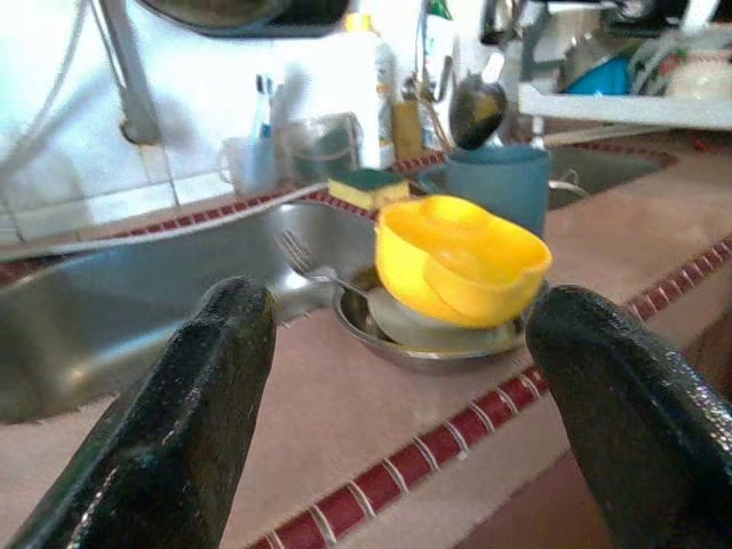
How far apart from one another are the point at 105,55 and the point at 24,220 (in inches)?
8.86

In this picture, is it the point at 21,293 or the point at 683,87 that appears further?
the point at 683,87

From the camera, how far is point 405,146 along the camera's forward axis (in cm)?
84.4

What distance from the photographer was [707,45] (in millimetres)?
785

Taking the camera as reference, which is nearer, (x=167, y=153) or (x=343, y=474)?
(x=343, y=474)

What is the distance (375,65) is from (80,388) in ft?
1.896

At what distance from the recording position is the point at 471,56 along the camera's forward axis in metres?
0.925

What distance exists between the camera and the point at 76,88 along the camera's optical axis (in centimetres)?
55.3

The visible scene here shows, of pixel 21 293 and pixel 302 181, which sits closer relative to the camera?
pixel 21 293

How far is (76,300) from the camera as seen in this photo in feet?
1.763

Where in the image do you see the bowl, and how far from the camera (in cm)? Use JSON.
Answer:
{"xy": [458, 256], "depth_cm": 33.1}

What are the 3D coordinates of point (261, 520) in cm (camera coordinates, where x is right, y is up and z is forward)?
(-4.8, -11.0, 20.1)

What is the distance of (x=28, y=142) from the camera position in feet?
1.778

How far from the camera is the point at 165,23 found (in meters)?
0.588

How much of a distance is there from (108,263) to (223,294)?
0.544 metres

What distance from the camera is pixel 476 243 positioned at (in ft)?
1.106

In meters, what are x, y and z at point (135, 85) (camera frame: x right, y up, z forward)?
(-0.301, 0.237, 0.589)

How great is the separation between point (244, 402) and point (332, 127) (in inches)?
24.86
